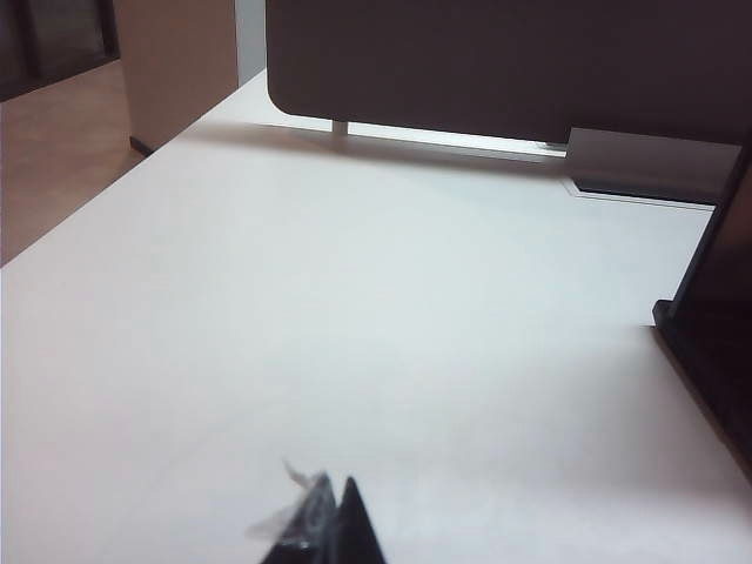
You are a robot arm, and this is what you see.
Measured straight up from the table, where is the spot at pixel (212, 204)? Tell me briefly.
The spot at pixel (212, 204) is 0.0 centimetres above the table.

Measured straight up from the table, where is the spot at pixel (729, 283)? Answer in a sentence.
Measured up from the table, the spot at pixel (729, 283) is at 5.7 centimetres.

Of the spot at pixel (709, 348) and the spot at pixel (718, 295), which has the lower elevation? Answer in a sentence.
Of the spot at pixel (709, 348) and the spot at pixel (718, 295), the spot at pixel (709, 348) is lower.

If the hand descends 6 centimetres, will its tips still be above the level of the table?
yep

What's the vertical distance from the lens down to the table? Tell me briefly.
The camera is 22.9 centimetres above the table.

